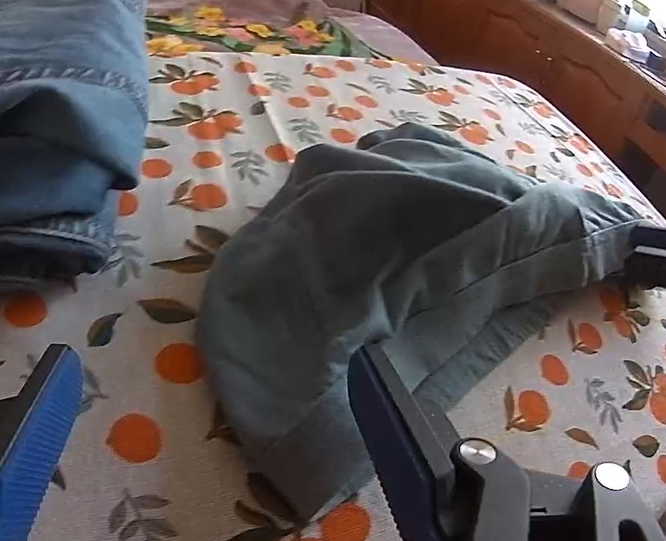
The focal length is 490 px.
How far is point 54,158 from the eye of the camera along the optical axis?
16.3cm

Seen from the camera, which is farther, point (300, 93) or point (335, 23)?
point (335, 23)

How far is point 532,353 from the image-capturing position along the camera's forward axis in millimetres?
262

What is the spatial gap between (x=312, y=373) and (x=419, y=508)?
118 mm

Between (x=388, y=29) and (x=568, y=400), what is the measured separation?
146.9 centimetres

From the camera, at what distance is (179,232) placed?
0.824 ft

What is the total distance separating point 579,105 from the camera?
4.658 feet

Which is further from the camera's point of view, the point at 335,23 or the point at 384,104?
the point at 335,23

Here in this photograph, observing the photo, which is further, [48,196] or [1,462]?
[48,196]

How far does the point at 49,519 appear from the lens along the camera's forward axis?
138 millimetres

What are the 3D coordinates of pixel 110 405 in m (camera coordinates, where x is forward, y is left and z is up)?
(0.177, 0.085, -0.055)

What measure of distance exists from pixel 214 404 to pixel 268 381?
2.4 cm

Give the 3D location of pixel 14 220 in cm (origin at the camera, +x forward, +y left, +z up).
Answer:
(15.6, 11.7, 1.7)

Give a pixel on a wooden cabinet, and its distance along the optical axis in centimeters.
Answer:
[531,32], 149.8 centimeters

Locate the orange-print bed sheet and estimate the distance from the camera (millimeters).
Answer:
[163, 505], 158 millimeters

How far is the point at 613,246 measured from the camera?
1.004 ft

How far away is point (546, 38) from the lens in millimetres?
1450

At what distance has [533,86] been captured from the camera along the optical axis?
1556 millimetres

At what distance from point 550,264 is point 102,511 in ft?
0.857
